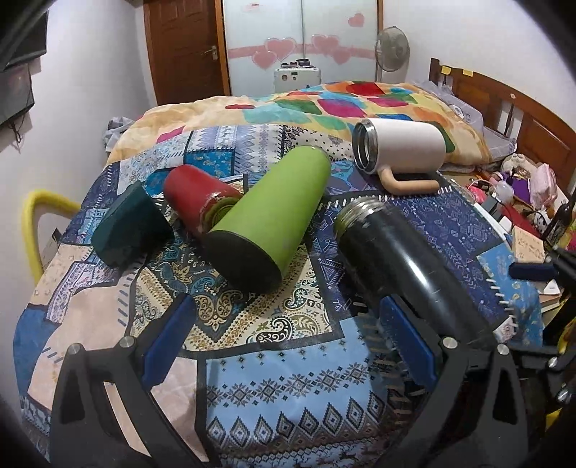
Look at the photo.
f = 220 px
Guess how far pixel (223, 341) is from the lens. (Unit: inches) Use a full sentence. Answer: Looking through the camera, pixel (223, 341) is about 5.6 in away.
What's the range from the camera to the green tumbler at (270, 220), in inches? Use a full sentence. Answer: Relative to the camera, the green tumbler at (270, 220) sits at a depth of 6.0 in.
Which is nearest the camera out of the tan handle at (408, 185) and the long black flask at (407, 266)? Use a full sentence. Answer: Between the tan handle at (408, 185) and the long black flask at (407, 266), the lens is nearest to the long black flask.
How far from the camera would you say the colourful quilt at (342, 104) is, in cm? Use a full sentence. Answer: From the lens, the colourful quilt at (342, 104) is about 68.6 cm away.
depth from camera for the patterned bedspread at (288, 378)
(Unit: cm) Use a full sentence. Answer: Measured from the camera, the patterned bedspread at (288, 378) is 11.6 cm away.
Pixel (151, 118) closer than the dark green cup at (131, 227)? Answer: no
